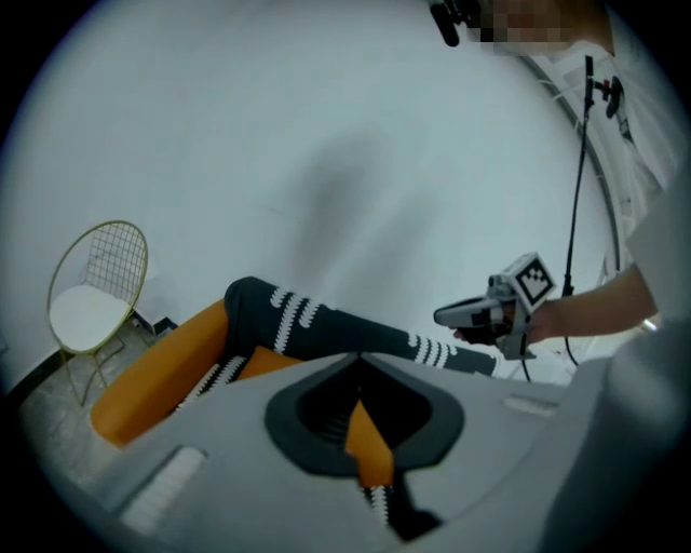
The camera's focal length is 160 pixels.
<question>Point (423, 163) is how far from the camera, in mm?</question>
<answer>approximately 479 millimeters</answer>
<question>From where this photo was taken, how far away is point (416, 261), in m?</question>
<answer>approximately 0.582 meters</answer>
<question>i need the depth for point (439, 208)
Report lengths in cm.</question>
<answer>approximately 52.4 centimeters</answer>
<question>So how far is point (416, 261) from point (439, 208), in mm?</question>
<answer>approximately 215 millimeters</answer>
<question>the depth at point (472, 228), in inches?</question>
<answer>approximately 21.2 inches</answer>
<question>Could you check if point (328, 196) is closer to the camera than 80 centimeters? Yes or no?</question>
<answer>yes</answer>
